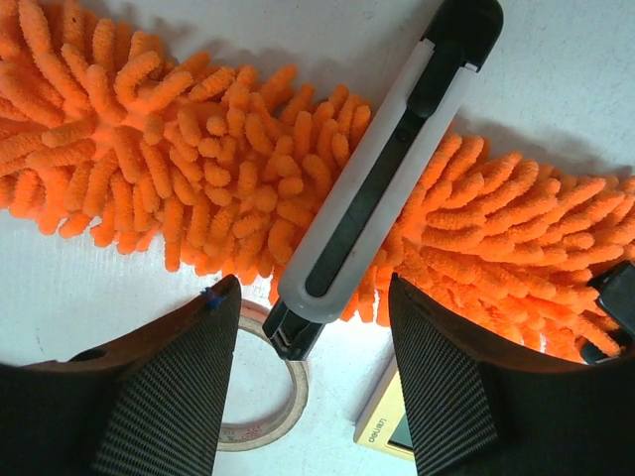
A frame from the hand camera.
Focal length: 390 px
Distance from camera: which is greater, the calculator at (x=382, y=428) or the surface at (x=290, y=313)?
calculator at (x=382, y=428)

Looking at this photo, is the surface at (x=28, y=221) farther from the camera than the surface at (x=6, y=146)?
yes

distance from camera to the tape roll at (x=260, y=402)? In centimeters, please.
22.6

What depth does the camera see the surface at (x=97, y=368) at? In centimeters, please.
6.1

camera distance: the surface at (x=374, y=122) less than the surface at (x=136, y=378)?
no

